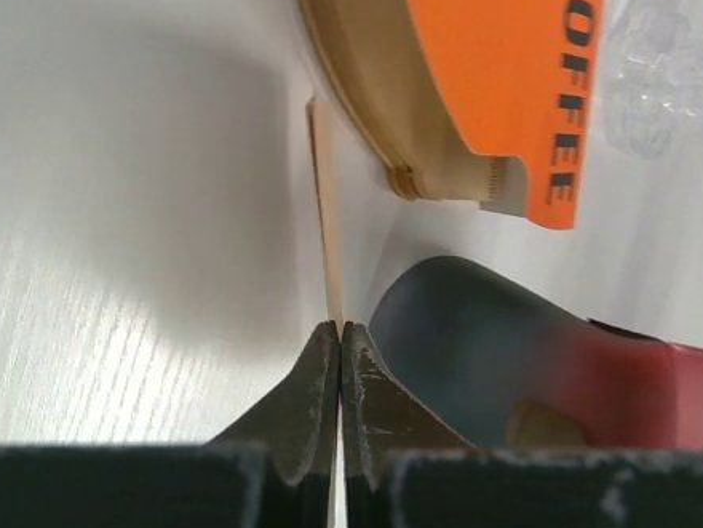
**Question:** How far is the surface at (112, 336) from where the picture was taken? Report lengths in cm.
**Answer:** Looks like 19.2cm.

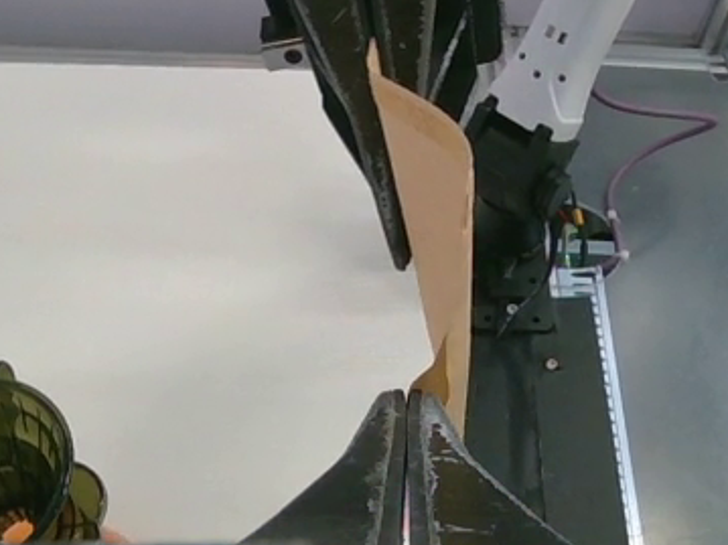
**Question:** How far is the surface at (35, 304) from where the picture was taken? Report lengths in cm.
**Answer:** Looks like 66.8cm.

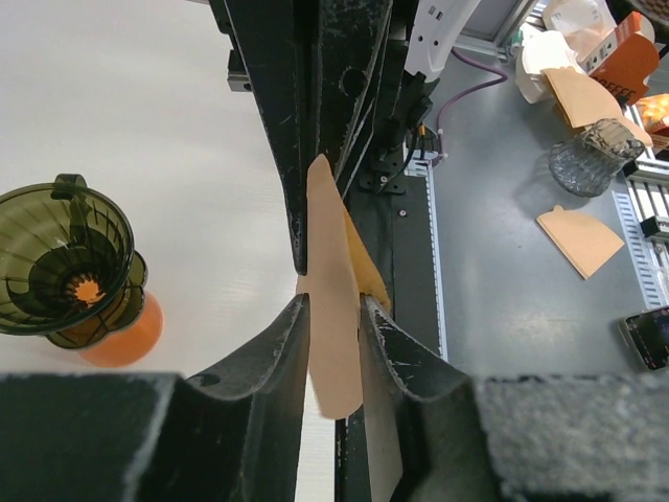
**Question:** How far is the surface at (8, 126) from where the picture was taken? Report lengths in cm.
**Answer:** Looks like 50.8cm.

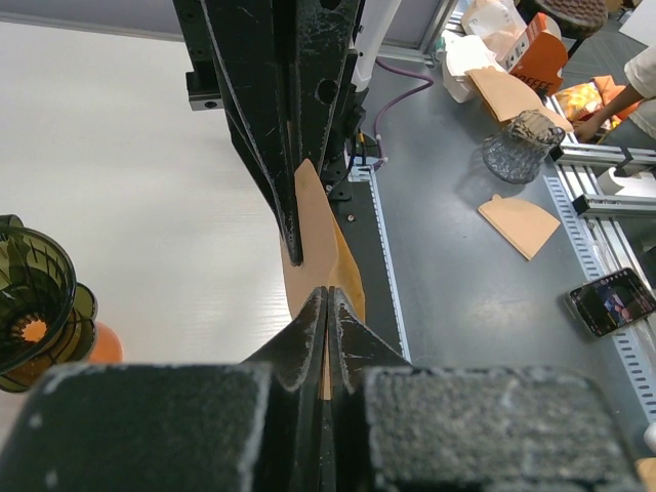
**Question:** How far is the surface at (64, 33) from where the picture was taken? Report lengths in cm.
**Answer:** Looks like 64.1cm.

